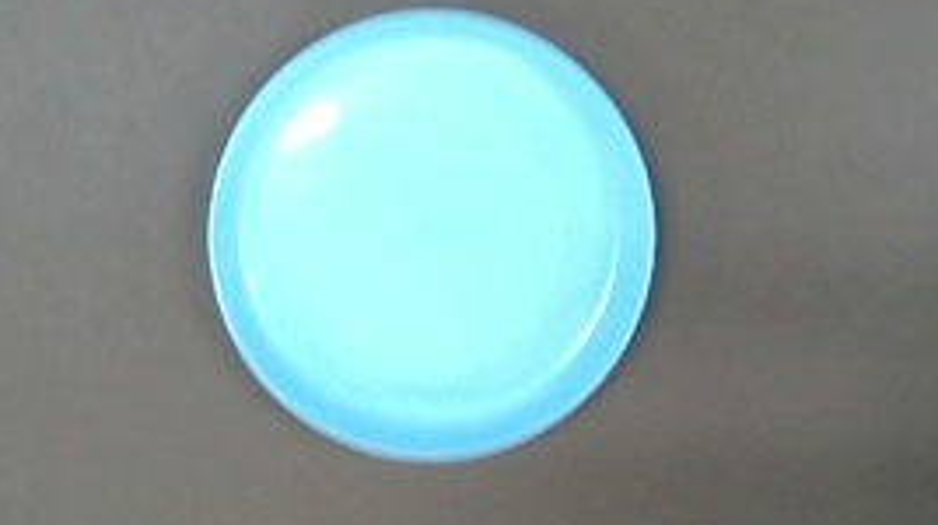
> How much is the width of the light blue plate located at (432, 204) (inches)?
7.3
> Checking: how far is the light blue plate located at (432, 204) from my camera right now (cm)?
57.6
